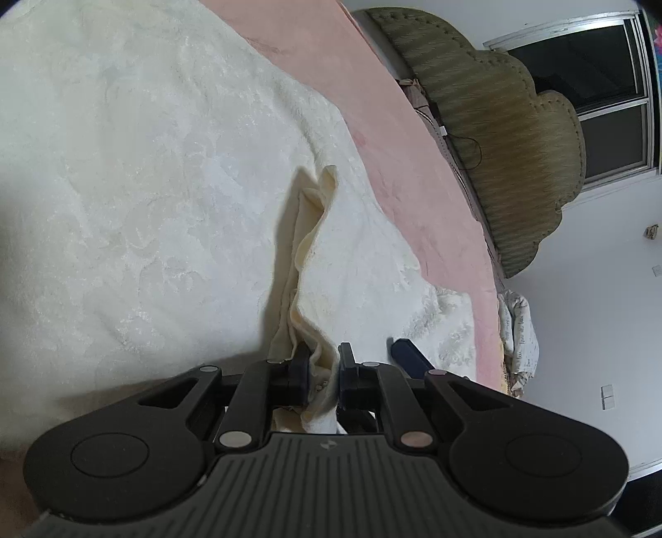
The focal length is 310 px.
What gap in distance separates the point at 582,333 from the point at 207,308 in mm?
2279

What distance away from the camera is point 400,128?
45.6 cm

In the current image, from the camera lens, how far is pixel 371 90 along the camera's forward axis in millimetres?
396

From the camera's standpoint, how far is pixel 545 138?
3.873 feet

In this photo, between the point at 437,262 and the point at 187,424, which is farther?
the point at 437,262

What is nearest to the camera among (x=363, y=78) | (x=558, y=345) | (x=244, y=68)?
(x=244, y=68)

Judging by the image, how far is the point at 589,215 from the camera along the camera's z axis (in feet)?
4.923

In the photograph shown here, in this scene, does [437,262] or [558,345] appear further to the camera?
[558,345]

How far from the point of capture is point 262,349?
0.148 m

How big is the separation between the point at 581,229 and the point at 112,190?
240.2cm

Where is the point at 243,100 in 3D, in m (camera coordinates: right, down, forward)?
(-0.052, -0.111, 0.168)

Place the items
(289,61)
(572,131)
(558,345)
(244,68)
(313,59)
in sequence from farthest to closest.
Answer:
(558,345)
(572,131)
(313,59)
(289,61)
(244,68)

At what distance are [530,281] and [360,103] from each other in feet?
7.513

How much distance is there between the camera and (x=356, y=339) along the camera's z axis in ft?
0.620

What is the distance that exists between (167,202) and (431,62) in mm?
1373

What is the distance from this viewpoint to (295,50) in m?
0.244

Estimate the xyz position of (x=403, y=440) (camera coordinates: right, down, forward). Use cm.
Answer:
(1.7, 3.6, 6.1)

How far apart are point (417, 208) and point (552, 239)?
1961 millimetres

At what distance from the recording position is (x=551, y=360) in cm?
162.3

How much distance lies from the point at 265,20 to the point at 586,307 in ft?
7.723

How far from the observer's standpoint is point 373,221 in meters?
0.241

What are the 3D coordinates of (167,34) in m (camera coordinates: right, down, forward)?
(-0.095, -0.145, 0.124)

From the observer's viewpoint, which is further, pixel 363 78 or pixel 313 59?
pixel 363 78
